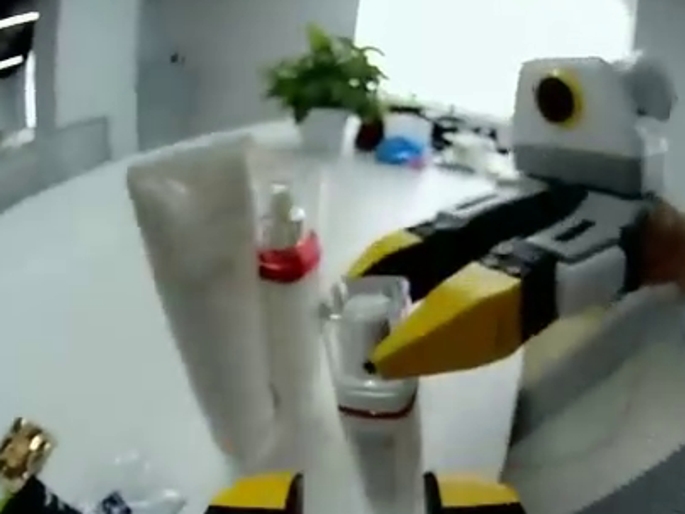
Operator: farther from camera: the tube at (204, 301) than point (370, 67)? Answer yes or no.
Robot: no
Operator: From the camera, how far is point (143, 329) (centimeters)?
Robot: around 29.9 cm
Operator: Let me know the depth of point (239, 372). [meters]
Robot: around 0.145 m
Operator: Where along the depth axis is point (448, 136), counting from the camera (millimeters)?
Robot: around 1084 mm
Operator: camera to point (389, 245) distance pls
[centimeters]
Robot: around 14.2 cm
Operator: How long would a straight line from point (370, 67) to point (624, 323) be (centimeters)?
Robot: around 93.5 cm
